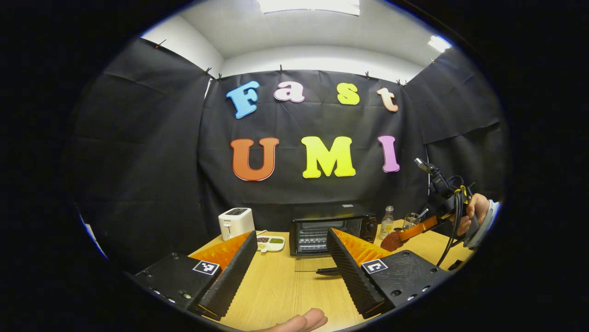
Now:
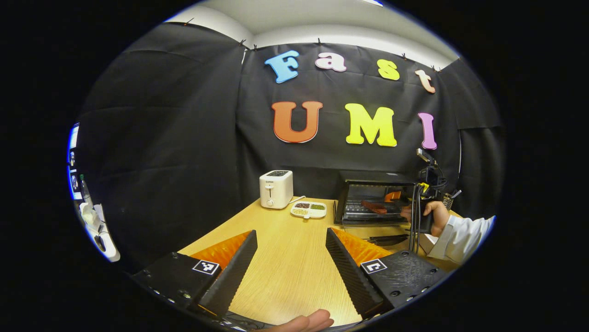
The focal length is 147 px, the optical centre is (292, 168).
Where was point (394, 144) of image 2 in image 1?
[352, 173]
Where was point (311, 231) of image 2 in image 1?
[268, 263]
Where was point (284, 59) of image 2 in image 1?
[245, 91]
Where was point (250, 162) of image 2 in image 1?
[212, 199]
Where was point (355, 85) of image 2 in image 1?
[313, 116]
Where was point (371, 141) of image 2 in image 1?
[328, 173]
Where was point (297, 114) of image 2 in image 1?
[254, 151]
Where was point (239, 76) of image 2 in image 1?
[202, 110]
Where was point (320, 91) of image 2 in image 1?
[277, 125]
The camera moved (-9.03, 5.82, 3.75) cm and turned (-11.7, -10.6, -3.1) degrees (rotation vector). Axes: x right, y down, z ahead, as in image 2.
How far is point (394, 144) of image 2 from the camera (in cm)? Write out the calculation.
Match in image 1: (352, 173)
Lens distortion: too large to triangulate
Depth ≈ 73.7 cm
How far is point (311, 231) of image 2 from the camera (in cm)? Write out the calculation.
Match in image 1: (268, 263)
Lens distortion: too large to triangulate
Depth ≈ 45.6 cm
